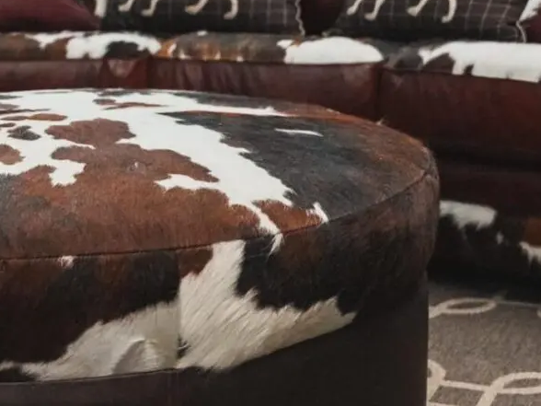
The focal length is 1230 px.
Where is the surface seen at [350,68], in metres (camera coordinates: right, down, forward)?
(0.17, -0.29, 2.62)

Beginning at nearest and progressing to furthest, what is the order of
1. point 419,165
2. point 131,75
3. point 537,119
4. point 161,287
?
point 161,287
point 419,165
point 537,119
point 131,75

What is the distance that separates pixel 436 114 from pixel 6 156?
120 centimetres

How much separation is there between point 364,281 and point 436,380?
73cm

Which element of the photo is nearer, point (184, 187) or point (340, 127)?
point (184, 187)

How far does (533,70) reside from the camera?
2.36 m

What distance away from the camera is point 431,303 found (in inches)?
99.5

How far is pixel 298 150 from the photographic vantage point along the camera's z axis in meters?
1.59

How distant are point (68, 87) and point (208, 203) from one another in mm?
1621

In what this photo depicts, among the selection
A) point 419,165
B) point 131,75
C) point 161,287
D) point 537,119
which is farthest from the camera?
point 131,75

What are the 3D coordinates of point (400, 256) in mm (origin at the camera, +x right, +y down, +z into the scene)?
(152, 62, 1475)

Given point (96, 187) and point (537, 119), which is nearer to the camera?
point (96, 187)

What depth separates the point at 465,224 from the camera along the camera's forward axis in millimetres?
2522

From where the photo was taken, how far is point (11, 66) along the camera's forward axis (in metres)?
2.90

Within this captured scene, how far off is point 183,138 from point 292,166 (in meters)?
0.18

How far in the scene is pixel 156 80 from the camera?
2.86m

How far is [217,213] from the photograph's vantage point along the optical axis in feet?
4.37

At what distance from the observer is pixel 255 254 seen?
1306 mm

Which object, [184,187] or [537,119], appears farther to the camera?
[537,119]

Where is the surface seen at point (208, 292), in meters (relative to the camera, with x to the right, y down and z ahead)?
(-0.06, 0.09, 1.28)

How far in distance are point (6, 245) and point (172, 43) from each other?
167 cm

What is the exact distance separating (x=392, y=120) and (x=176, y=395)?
1382mm

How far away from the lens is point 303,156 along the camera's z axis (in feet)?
5.11
